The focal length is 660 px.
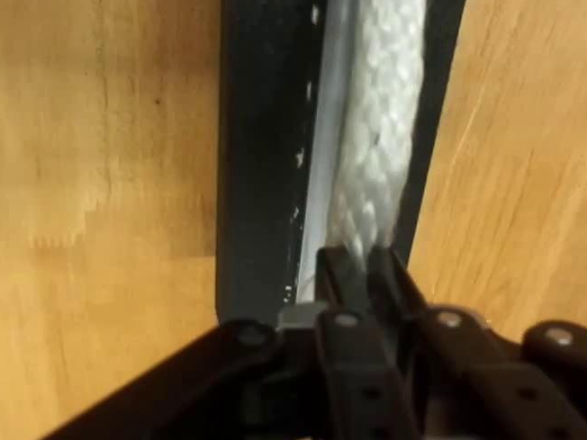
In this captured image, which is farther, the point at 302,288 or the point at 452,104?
the point at 452,104

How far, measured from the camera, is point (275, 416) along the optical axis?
0.123 meters

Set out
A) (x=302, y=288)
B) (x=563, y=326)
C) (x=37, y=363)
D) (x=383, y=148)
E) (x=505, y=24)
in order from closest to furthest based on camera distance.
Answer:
(x=563, y=326) < (x=383, y=148) < (x=302, y=288) < (x=505, y=24) < (x=37, y=363)

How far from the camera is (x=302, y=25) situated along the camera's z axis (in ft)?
0.588

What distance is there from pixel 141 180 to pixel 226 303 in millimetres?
65

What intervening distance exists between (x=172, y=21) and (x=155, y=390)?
157mm

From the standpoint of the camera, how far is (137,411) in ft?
0.320

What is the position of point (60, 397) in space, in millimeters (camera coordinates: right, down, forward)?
(-111, 85, 308)

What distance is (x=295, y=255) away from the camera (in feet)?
0.724

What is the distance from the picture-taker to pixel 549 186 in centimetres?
31.1

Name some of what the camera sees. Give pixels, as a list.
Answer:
- pale strip (329,112)

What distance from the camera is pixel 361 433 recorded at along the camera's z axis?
0.089 meters

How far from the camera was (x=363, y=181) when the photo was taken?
0.505 feet

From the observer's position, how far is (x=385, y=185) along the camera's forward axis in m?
0.156

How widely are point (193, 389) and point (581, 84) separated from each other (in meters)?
0.240

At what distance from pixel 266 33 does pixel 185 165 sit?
3.61 inches

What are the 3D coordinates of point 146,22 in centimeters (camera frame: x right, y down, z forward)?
(-5.1, -6.8, 22.4)

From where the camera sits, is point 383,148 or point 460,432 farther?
point 383,148
